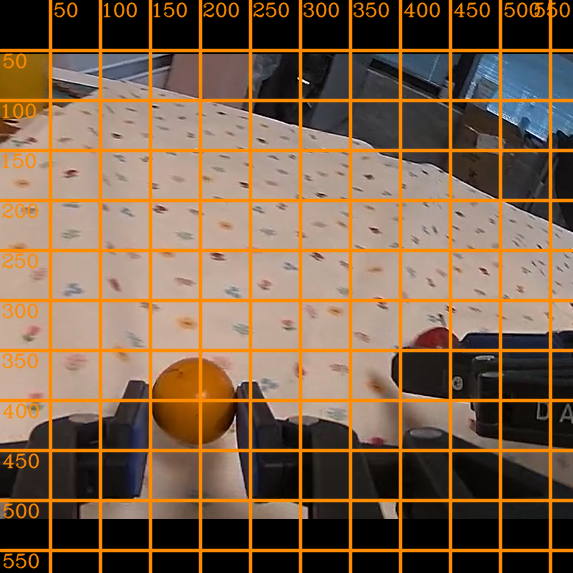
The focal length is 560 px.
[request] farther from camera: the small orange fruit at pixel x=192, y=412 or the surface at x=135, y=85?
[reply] The surface at x=135, y=85
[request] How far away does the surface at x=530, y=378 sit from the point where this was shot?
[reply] 15.5 cm
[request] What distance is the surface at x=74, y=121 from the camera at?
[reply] 30.5 cm
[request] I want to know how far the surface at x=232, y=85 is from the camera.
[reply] 122.5 cm
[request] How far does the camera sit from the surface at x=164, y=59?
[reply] 107.0 cm
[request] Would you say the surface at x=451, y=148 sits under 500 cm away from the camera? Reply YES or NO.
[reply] YES
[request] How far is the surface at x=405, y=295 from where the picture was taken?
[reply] 30.4 cm
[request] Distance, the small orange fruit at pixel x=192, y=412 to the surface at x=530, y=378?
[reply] 9.8 cm
